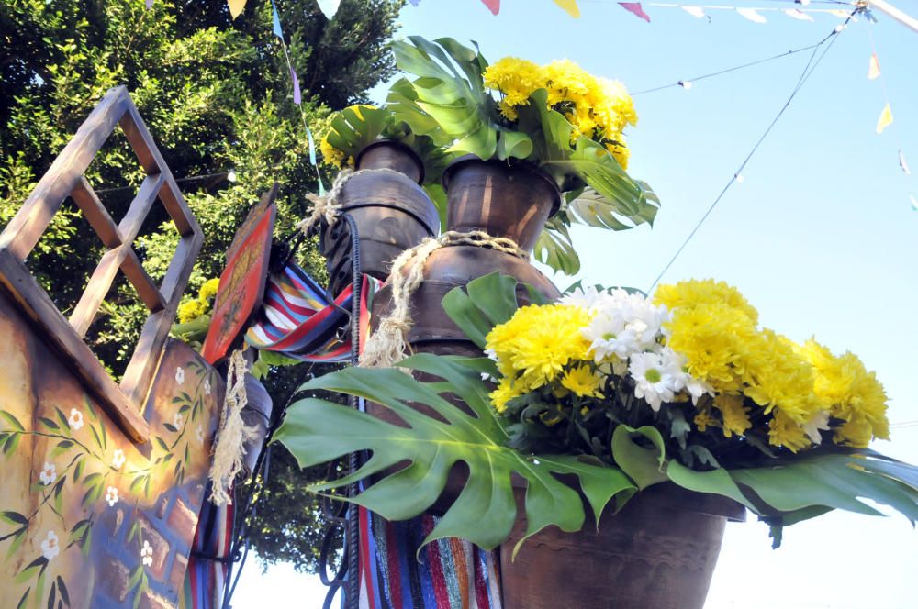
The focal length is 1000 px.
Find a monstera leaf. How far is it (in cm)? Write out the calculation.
Location: (441, 453)
Edges: (292, 406), (620, 503)
Apparent span = sqrt((620 - 292)^2 + (503 - 406)^2) = 342 px
True span: about 46.0 cm
Distance from the camera = focal length * true span / apparent span = 1000 * 46.0 / 342 = 134.5 cm
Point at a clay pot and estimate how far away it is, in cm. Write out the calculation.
Location: (380, 214)
Edges: (340, 293), (411, 151)
Apparent span = sqrt((411 - 340)^2 + (293 - 151)^2) = 159 px
True span: about 37.4 cm
Distance from the camera = focal length * true span / apparent span = 1000 * 37.4 / 159 = 235.2 cm
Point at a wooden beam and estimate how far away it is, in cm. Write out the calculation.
Location: (160, 324)
Edges: (130, 401), (198, 232)
Apparent span = sqrt((198 - 130)^2 + (401 - 232)^2) = 182 px
True span: about 39.3 cm
Distance from the camera = focal length * true span / apparent span = 1000 * 39.3 / 182 = 215.9 cm
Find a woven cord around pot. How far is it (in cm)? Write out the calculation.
Location: (406, 287)
Edges: (360, 364), (475, 230)
Apparent span = sqrt((475 - 360)^2 + (364 - 230)^2) = 177 px
True span: about 32.7 cm
Distance from the camera = focal length * true span / apparent span = 1000 * 32.7 / 177 = 184.7 cm
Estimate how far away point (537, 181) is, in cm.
203.1
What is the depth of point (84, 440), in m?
1.878
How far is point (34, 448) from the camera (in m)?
1.766
